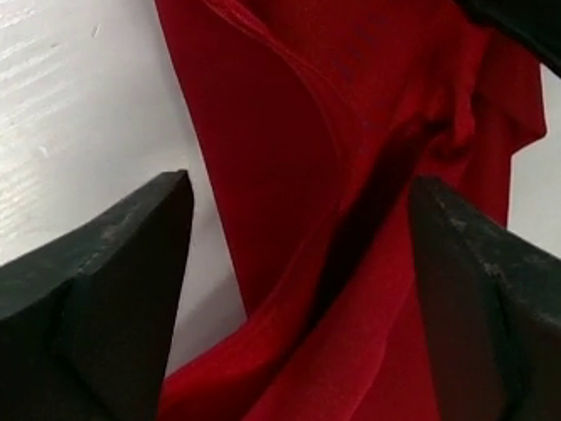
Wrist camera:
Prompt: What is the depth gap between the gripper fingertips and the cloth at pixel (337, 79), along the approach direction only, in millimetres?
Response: ~32 millimetres

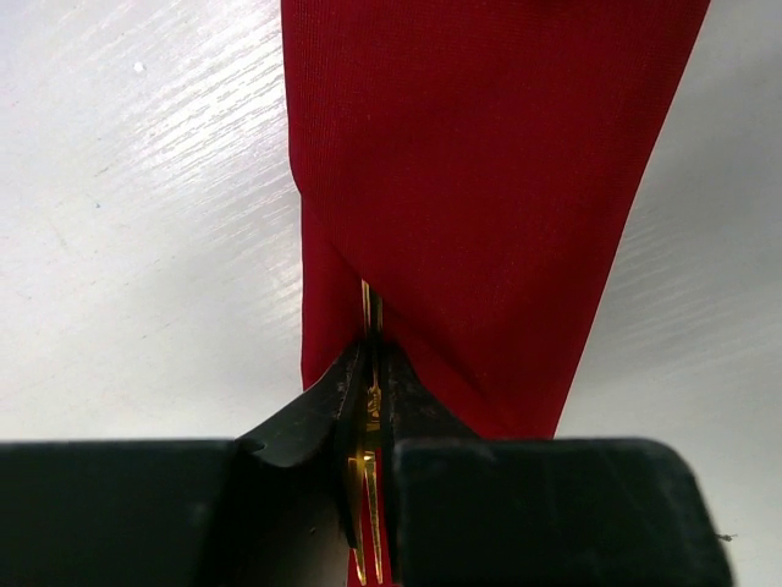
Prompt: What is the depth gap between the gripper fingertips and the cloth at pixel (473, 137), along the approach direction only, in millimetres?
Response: ~28 millimetres

